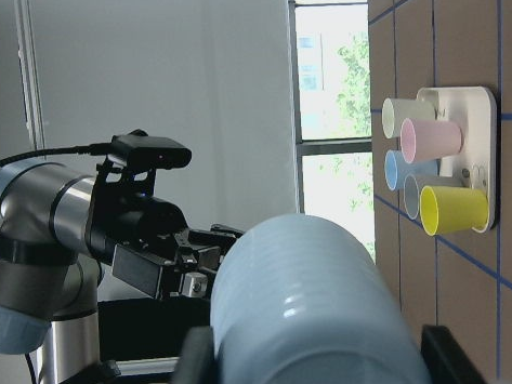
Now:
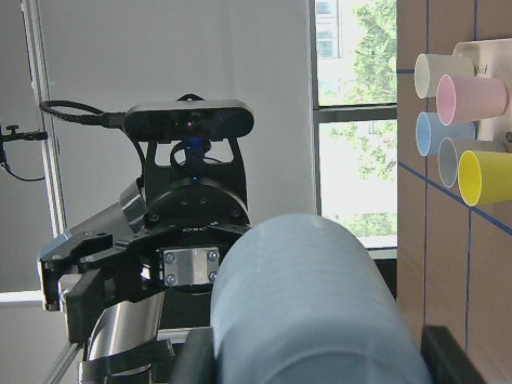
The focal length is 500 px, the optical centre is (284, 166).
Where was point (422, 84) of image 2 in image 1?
[389, 126]
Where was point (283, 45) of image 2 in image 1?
[267, 83]
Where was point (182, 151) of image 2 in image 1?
moved
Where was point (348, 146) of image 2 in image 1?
[332, 179]
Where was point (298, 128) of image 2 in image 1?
[282, 161]
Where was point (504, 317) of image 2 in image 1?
[468, 337]
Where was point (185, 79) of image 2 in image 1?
[174, 114]
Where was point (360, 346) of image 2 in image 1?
moved
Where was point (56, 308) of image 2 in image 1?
moved
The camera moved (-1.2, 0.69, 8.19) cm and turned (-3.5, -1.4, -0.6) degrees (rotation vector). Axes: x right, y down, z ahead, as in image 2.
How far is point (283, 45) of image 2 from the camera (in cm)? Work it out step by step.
In image 1: (267, 83)
Lens distortion: small
Corrected for the turn = (267, 83) rotated by (3.5, 1.4, 0.6) degrees = (280, 51)
Parallax in y = 51 - 45 = 6 px, too small to triangulate
Estimated depth ≈ 234.1 cm
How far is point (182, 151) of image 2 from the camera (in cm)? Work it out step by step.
In image 1: it moved, so can't triangulate
Estimated depth ≈ 35.4 cm
